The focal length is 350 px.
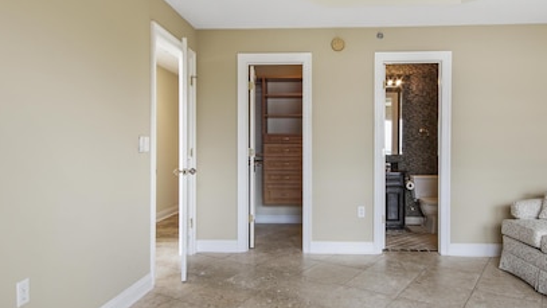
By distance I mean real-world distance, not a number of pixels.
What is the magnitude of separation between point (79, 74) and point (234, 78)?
6.17ft

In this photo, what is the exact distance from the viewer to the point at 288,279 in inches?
122

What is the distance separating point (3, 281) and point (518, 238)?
3514 millimetres

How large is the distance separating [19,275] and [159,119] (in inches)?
155

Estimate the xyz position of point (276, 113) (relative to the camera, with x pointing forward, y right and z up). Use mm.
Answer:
(5163, 67, 616)

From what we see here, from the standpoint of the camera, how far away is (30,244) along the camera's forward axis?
1844mm

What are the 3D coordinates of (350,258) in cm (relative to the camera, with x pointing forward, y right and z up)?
(357, 81, -107)

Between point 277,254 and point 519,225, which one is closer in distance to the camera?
point 519,225

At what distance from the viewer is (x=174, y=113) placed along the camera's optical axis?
5906mm

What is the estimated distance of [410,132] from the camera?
4961 mm

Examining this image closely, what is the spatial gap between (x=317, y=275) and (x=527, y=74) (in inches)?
115

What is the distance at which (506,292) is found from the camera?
2.65m

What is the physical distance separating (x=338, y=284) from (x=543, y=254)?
1643 millimetres

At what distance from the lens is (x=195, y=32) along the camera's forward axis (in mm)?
3843

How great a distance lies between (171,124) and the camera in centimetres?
583

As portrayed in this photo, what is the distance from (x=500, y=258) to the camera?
127 inches

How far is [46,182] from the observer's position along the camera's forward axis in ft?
6.28

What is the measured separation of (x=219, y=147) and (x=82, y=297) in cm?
199

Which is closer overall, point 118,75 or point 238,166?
point 118,75

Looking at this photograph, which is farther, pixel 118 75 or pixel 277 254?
pixel 277 254

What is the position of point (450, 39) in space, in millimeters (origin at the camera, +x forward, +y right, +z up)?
(3395, 1881, 1209)
